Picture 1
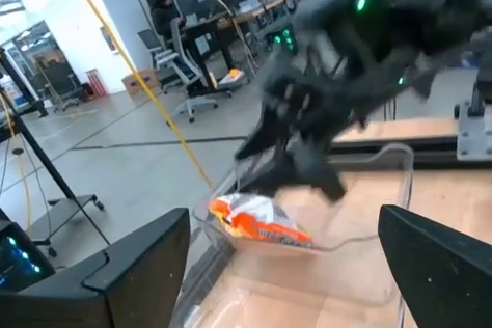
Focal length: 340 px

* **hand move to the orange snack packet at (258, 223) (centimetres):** left 0.1; down 15.5; forward 25.4
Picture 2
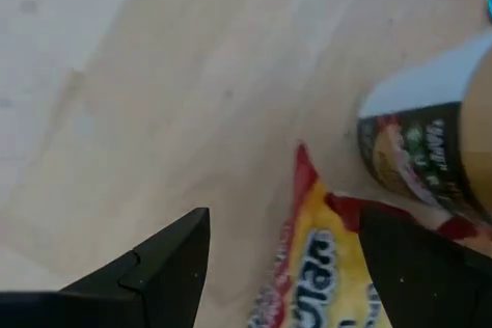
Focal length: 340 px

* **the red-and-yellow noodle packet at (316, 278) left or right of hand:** right
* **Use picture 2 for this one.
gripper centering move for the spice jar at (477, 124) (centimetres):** right 4.5; up 3.6
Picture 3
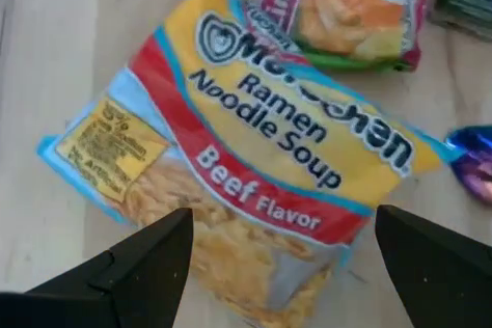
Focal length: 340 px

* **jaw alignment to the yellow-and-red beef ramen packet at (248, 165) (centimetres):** left 1.1; up 1.0
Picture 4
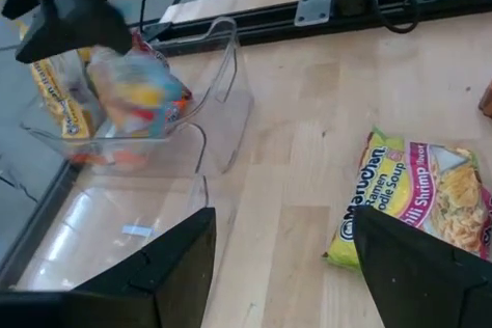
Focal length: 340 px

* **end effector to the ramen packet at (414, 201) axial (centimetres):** 14.3
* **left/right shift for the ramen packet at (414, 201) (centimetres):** right 12.0
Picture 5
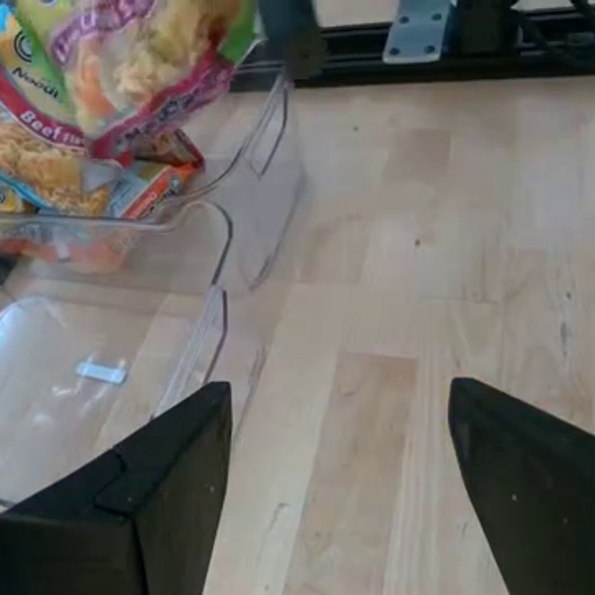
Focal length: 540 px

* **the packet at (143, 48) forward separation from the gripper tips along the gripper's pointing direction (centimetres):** 23.7
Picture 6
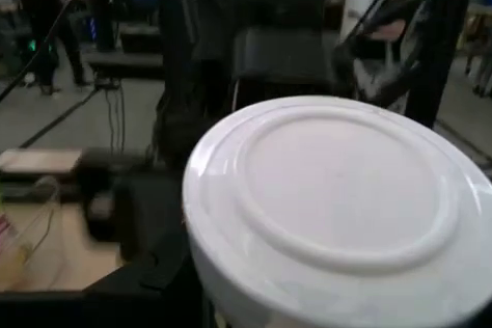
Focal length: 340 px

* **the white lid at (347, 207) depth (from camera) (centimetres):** 6.5
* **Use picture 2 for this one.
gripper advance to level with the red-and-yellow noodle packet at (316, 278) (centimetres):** 0.9
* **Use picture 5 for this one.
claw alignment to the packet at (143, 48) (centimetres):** left 9.3; up 8.8
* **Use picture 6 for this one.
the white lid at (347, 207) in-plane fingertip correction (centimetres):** right 0.9; up 2.4
